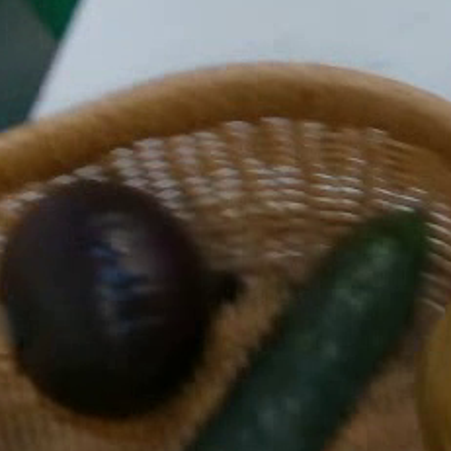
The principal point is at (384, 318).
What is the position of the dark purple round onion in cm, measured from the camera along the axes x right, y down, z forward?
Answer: (-8.8, -0.6, 37.7)
